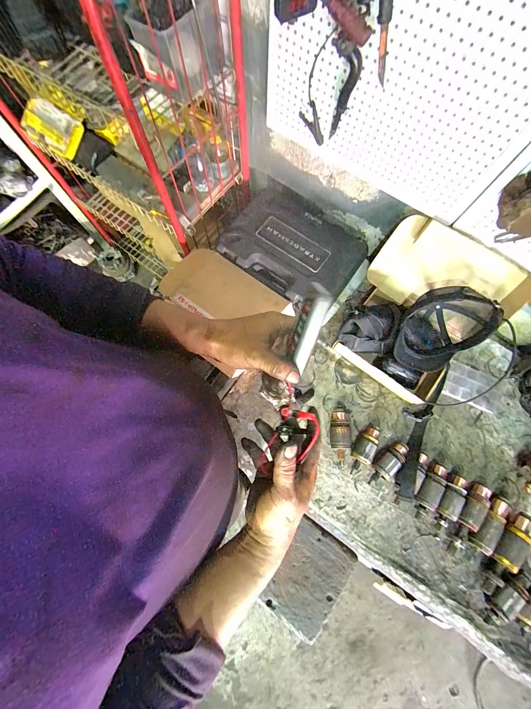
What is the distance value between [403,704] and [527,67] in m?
1.836

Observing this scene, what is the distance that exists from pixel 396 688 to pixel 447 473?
1.011 metres

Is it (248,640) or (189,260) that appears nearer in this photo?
(189,260)

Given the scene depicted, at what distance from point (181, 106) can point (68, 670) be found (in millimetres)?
1060

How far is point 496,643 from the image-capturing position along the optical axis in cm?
67.4

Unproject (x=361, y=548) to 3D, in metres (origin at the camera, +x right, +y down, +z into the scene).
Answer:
(0.237, 0.480, 0.710)

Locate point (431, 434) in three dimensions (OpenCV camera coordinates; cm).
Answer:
(45.4, 21.8, 78.6)

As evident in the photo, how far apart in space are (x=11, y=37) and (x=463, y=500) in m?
1.449

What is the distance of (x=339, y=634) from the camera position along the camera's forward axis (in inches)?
44.57

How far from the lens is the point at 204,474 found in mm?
271

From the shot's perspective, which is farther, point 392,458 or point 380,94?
point 392,458

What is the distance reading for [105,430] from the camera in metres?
0.213

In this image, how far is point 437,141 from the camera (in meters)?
0.526

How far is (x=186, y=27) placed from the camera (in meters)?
0.514

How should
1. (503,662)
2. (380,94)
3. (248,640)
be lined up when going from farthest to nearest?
(248,640) → (503,662) → (380,94)

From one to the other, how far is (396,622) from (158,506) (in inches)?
56.46

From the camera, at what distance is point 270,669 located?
42.97 inches

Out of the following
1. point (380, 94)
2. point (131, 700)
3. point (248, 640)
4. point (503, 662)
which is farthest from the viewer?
point (248, 640)

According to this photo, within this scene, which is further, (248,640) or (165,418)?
(248,640)

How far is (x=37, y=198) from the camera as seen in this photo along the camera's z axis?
1.131 m

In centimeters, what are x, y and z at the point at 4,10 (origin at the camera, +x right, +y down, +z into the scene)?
(-52.9, -69.5, 58.1)

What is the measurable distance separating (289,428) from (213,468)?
0.438 ft

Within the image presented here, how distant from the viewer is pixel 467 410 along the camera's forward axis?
2.611 feet
